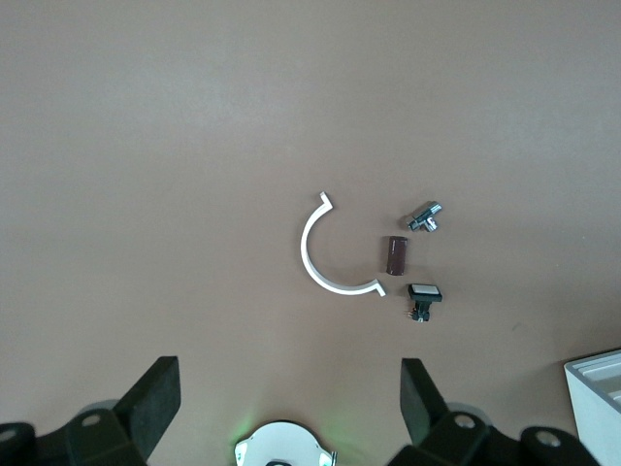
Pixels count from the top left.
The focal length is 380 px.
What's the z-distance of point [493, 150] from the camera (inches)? 23.3 inches.
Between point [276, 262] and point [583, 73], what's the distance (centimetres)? 56.0 centimetres.
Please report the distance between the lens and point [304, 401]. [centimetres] 70.9 centimetres.
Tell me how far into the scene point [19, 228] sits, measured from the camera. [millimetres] 657 millimetres.
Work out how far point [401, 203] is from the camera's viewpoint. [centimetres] 61.8 centimetres.
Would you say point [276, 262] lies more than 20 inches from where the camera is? Yes.
